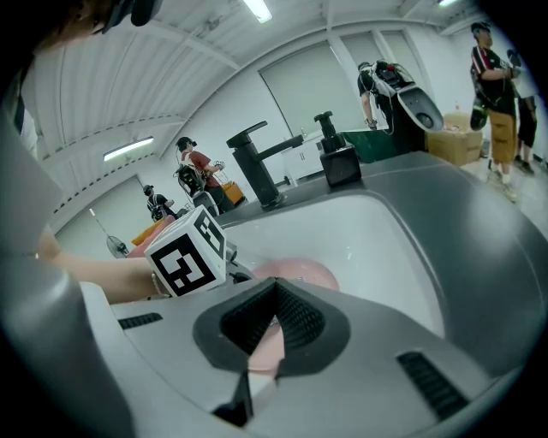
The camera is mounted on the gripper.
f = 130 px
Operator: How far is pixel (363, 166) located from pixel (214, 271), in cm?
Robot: 33.9
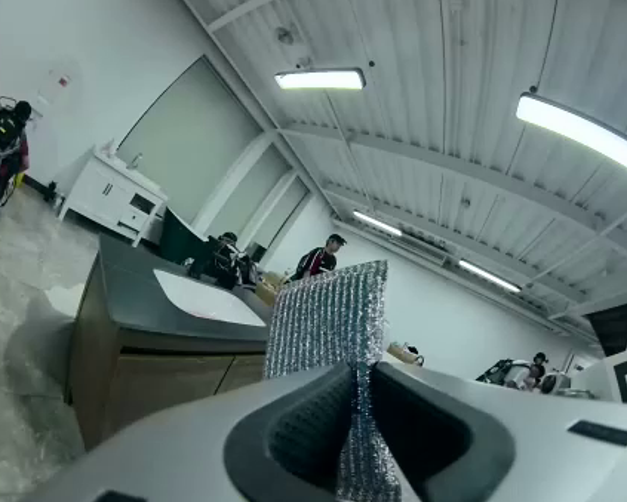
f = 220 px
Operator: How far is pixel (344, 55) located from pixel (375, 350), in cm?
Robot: 256.1
